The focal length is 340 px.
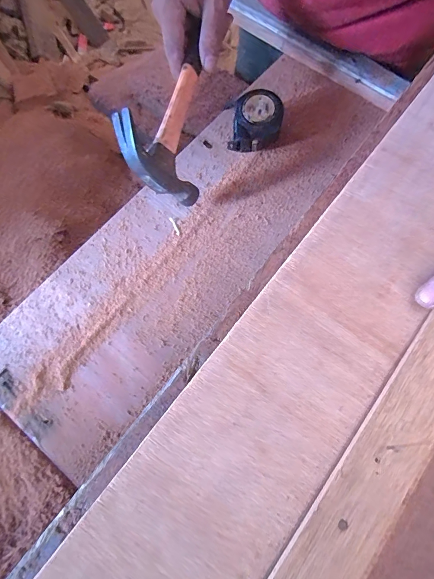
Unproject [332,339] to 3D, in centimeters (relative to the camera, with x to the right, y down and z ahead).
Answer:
(7.6, 3.3, 22.6)

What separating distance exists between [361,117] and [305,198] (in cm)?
15.4

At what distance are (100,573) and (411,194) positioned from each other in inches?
12.58

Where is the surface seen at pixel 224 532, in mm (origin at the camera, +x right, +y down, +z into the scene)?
(4, 134, 191)

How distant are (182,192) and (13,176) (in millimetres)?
430

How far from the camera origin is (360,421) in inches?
8.20

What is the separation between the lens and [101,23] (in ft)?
6.870

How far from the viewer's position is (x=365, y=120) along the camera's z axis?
444 millimetres

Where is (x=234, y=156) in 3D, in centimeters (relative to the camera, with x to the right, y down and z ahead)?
(2.1, -16.3, 42.2)

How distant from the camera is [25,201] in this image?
580 millimetres

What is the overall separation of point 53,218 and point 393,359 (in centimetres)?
53.8

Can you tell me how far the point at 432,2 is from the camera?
317mm

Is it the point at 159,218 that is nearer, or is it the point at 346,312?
the point at 346,312

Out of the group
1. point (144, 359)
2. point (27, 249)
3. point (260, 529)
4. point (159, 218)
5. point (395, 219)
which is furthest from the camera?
point (27, 249)

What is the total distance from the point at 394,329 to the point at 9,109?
158.1 cm

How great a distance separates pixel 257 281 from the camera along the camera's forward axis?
0.254 metres

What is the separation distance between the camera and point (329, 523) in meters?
0.185

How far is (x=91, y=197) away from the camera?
2.011 ft

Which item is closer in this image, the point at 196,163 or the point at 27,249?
the point at 196,163

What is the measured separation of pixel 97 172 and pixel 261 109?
37.3 cm

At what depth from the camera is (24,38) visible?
70.02 inches

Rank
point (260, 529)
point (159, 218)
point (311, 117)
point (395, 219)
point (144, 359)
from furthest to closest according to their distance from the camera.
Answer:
point (311, 117), point (159, 218), point (144, 359), point (395, 219), point (260, 529)

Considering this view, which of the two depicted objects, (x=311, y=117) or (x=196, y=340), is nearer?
(x=196, y=340)
